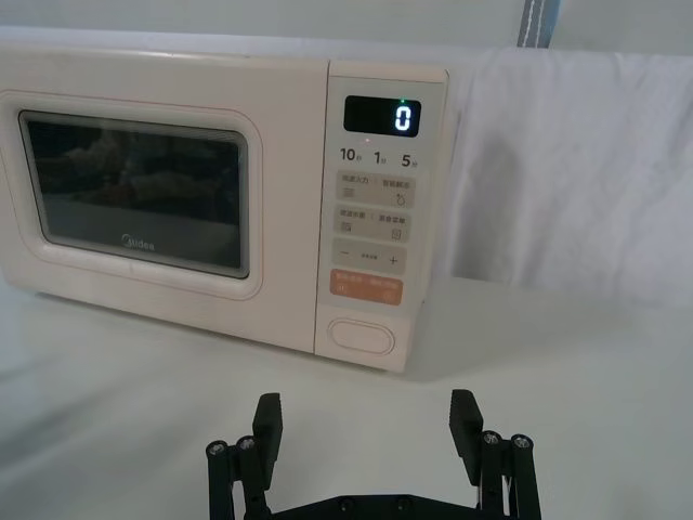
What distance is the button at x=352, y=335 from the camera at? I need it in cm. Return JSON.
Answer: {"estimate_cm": 35.9}
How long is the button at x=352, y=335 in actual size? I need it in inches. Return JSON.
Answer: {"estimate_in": 2.2}
